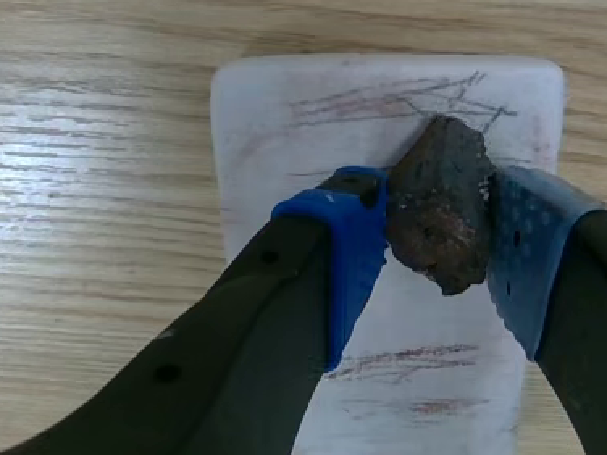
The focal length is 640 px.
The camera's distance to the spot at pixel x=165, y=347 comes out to 3.3 inches.
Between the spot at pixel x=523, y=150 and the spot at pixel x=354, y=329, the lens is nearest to the spot at pixel x=523, y=150.
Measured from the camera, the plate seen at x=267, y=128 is 4.4 inches away.
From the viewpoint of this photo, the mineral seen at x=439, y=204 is 4.8 inches away.
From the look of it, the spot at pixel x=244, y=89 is 4.4 inches from the camera.
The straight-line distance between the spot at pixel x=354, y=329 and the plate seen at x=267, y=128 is 1.8 inches.
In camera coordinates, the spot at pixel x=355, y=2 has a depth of 4.4 inches.
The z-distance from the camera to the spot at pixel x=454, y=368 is 5.3 inches.
